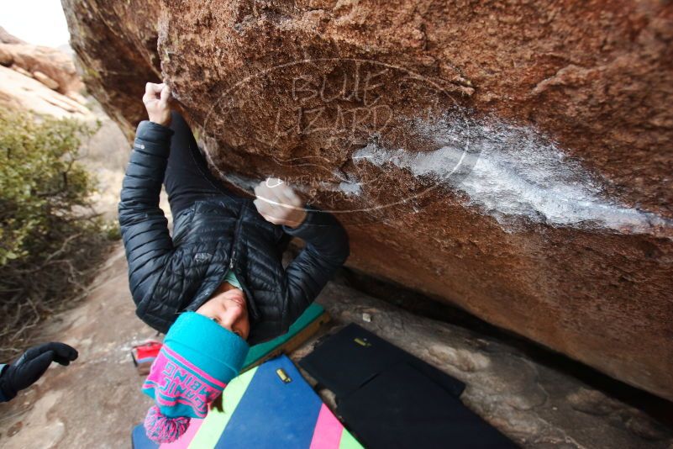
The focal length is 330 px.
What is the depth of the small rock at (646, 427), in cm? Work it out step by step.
Opposite edges: (629, 417), (667, 439)
Actual size ≈ 24.5 cm
Size in the image = sqrt((667 - 629)^2 + (439 - 417)^2) = 44 px
Depth = focal length * actual size / size in the image = 330 * 24.5 / 44 = 183.8 cm
